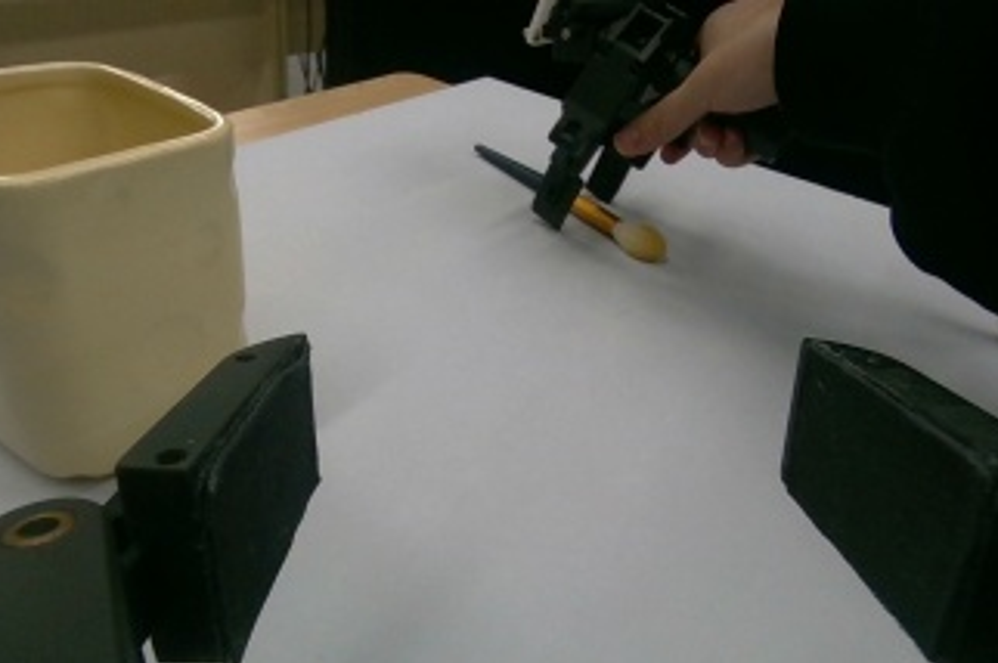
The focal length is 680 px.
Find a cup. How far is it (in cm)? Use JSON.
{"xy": [75, 134], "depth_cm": 23.8}
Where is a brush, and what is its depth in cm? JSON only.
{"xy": [636, 237], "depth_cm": 41.7}
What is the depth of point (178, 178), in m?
0.19
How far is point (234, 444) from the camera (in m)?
0.07
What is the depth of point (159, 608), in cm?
7.1
